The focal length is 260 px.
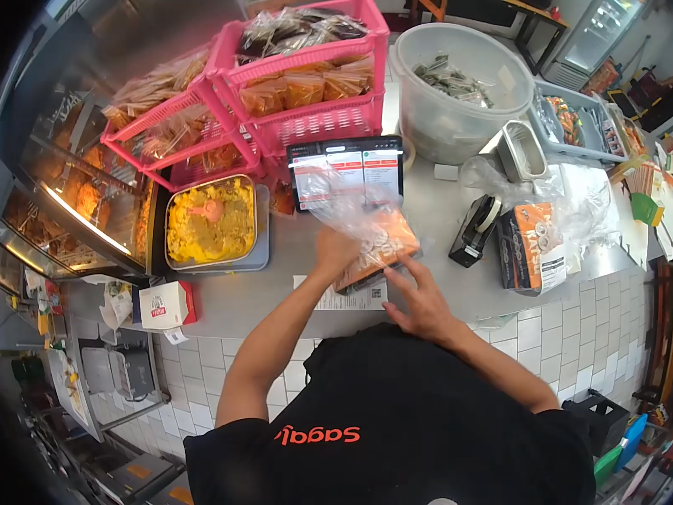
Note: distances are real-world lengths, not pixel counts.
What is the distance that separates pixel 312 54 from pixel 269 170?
35.9 cm

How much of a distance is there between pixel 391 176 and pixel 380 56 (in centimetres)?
26.9

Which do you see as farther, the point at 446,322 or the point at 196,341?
the point at 196,341

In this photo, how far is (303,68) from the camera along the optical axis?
1.487 ft

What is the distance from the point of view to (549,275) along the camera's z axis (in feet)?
1.28

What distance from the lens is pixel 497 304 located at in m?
0.56

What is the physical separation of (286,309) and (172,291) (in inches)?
15.77

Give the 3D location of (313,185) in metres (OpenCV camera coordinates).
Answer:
(-0.039, -0.111, 0.420)

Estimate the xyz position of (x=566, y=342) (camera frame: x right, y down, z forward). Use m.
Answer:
(1.528, 0.631, 1.151)

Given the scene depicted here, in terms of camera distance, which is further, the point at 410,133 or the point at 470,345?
the point at 410,133

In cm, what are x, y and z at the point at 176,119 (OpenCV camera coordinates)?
(-39.6, -31.3, 47.6)

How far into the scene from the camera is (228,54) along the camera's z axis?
0.35 metres

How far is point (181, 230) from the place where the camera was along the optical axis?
23.18 inches

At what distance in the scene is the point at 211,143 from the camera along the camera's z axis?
47.8 centimetres

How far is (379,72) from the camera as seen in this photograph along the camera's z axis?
0.37 meters

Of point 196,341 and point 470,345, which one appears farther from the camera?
point 196,341

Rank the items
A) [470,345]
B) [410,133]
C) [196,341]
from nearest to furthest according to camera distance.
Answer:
[470,345] → [410,133] → [196,341]

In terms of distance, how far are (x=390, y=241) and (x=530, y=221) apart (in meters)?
0.30

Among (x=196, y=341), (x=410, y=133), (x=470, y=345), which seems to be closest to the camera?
(x=470, y=345)

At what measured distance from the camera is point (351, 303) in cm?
56.7

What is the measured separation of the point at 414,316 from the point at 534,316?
1.40m

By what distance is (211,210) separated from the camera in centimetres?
58.8

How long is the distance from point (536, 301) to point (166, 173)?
1.12 m
